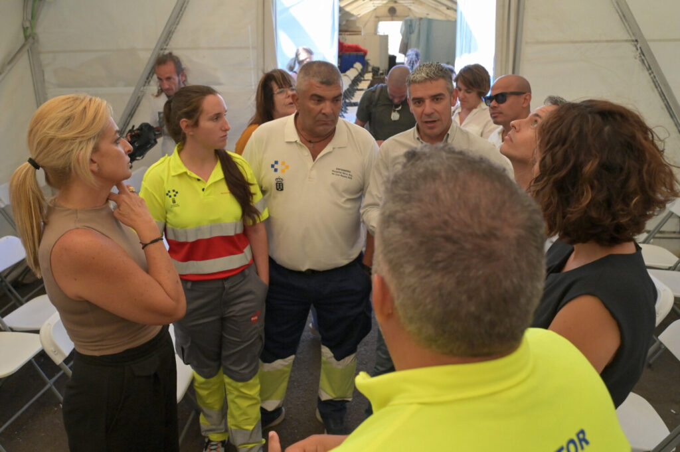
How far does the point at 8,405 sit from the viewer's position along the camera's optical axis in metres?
2.90

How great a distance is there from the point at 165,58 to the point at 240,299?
9.49ft

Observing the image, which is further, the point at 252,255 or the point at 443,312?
the point at 252,255

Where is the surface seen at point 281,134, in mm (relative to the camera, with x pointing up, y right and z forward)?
(451, -286, 2379)

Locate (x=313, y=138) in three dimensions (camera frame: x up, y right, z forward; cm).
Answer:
(43, -13, 236)

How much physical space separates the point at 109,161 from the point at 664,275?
11.6 feet

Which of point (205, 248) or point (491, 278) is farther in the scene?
point (205, 248)

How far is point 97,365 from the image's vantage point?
1.53 meters

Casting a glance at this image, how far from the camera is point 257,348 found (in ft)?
7.64

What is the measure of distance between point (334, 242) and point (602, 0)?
3.69 meters

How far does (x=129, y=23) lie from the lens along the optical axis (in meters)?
4.62

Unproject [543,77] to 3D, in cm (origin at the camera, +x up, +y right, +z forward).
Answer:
(136, 187, 445)

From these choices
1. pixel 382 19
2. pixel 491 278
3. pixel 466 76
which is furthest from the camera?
pixel 382 19

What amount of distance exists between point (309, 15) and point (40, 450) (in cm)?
458

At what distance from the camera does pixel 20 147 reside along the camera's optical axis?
178 inches

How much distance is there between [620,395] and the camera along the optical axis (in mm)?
1236

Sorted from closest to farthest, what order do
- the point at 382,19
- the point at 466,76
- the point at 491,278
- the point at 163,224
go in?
the point at 491,278, the point at 163,224, the point at 466,76, the point at 382,19

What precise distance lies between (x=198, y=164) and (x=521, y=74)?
11.2 ft

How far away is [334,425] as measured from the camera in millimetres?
2592

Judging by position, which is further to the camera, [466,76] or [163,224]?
[466,76]

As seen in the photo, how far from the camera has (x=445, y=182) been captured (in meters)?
0.65

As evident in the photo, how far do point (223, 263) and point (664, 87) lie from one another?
435cm

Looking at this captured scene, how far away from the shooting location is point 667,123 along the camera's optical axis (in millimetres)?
4492
